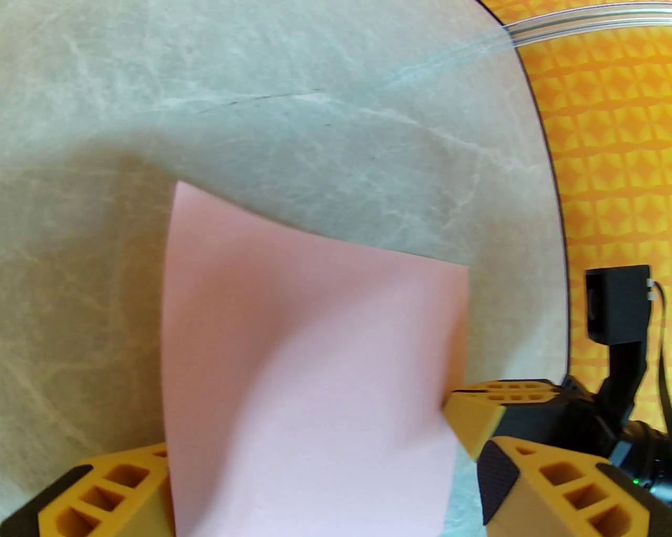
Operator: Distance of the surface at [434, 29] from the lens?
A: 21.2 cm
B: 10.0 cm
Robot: A
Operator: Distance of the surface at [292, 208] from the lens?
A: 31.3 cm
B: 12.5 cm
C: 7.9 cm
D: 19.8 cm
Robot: B
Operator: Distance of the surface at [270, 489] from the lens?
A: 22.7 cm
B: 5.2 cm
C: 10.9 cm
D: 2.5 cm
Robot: C
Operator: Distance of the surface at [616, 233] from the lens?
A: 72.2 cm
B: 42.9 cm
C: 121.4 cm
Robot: B
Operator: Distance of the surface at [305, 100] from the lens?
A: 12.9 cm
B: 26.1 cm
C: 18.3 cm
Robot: A
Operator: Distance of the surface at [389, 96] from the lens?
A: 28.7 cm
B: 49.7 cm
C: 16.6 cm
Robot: C
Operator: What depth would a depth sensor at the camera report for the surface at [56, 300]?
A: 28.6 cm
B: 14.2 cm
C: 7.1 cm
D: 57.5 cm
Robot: C
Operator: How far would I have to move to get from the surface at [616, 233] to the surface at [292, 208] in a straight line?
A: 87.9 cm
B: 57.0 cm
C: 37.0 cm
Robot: B
